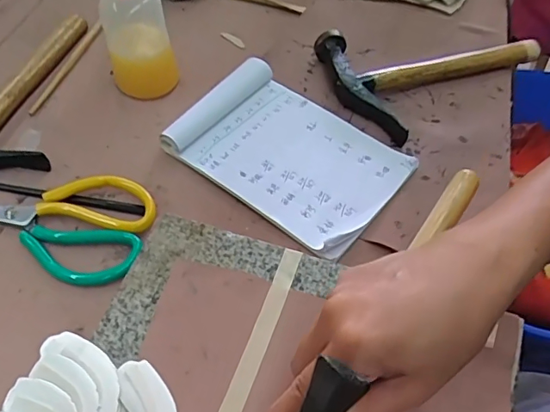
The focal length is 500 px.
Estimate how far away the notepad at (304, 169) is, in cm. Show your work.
Edges: (205, 94), (378, 214)
Physical span ~ 19.8 cm
Apparent span = sqrt((378 - 205)**2 + (214 - 94)**2) = 211 px
Distance = focal length * physical span / apparent span = 500 * 19.8 / 211 = 46.9 cm
